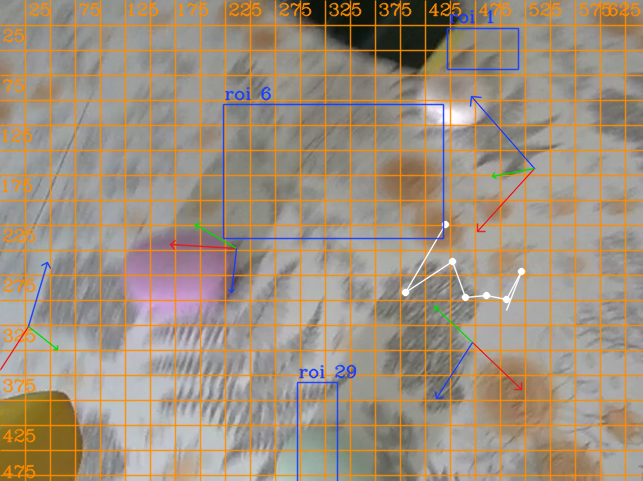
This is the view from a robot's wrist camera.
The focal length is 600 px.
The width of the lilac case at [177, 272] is 6.0 cm.
